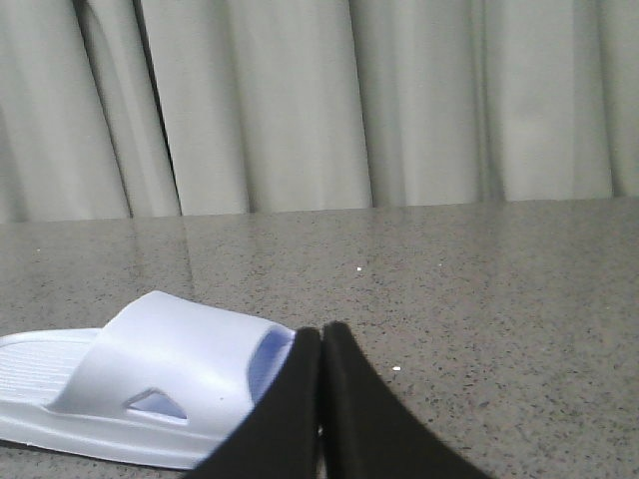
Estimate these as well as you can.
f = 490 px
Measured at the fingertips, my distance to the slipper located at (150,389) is fifteen centimetres.
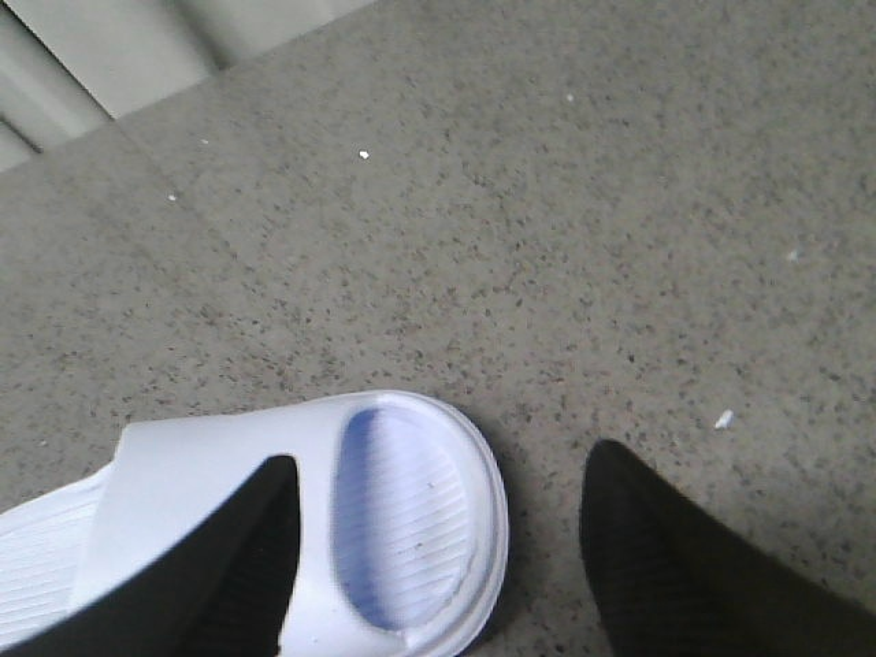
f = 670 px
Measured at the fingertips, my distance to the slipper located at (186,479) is thirteen centimetres.
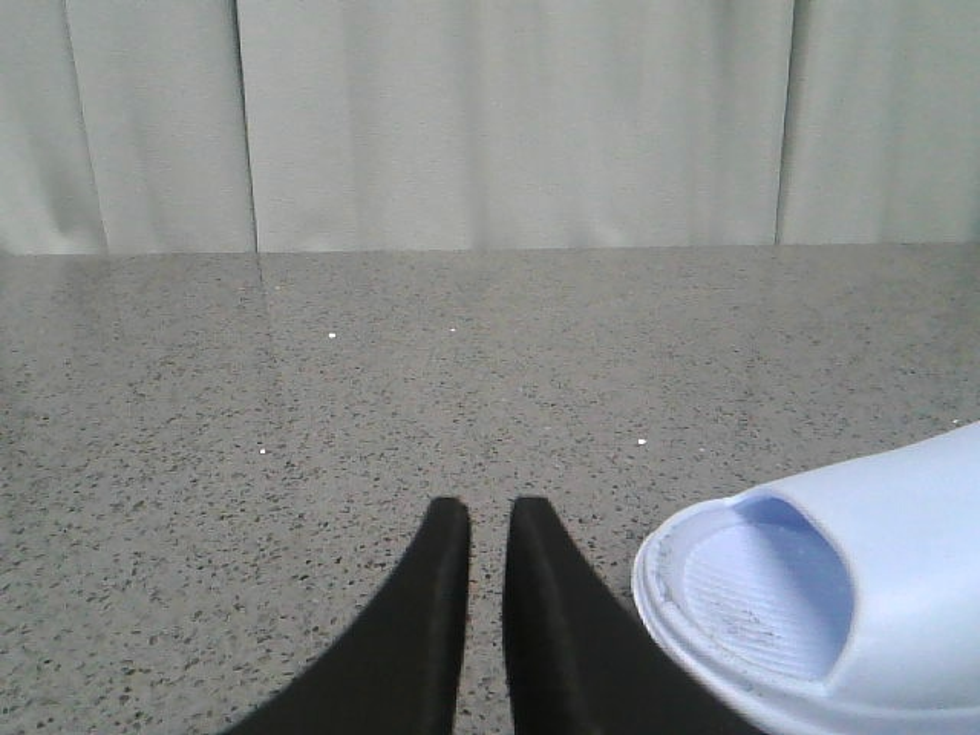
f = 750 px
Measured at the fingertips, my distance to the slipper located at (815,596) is fifteen centimetres.
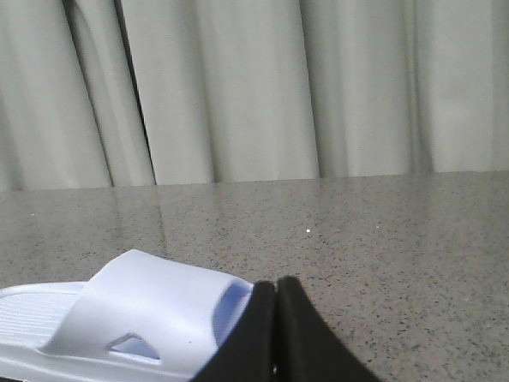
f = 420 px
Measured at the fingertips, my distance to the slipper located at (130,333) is fifteen centimetres.
